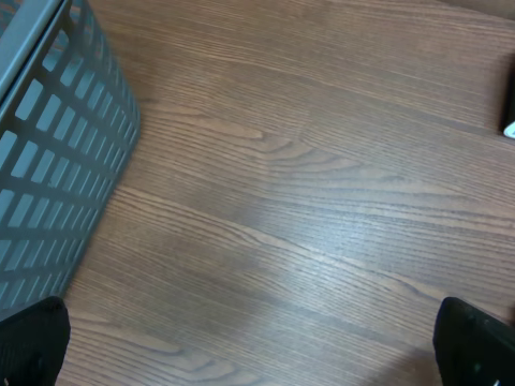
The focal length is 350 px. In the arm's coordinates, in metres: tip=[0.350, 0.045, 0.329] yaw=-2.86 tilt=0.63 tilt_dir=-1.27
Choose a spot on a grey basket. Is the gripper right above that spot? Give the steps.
Grey basket: at (18, 138)
Going straight down, the gripper lands at: (247, 270)
Offset right in the image: about -0.146 m
Offset up in the image: about 0.088 m
Image right, in the arm's axes = (cos(yaw), sin(yaw)) = (cos(-2.86), sin(-2.86)) = (-0.961, -0.278)
Image up, in the arm's axes = (-sin(yaw), cos(yaw)) = (0.278, -0.961)
Move = offset right * image right + offset up * image up = -0.146 * (-0.961, -0.278) + 0.088 * (0.278, -0.961) = (0.165, -0.044) m
Goal = tip + move = (0.350, 0.045) + (0.165, -0.044) = (0.515, 0.001) m
Distance to move = sqrt(0.165^2 + (-0.044)^2) = 0.171 m
Lined up (within 0.02 m)? 0.171 >= 0.02, so no
